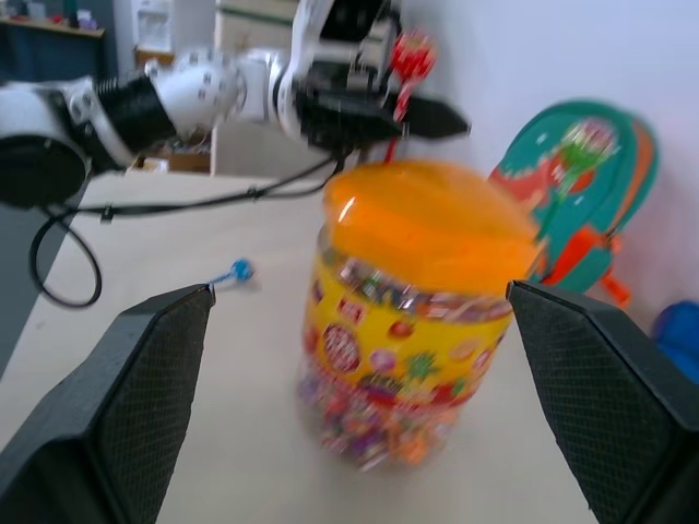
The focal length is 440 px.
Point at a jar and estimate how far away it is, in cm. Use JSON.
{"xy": [423, 242], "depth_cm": 23.5}
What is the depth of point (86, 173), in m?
0.319
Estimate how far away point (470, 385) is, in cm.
29.0
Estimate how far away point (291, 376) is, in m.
0.392
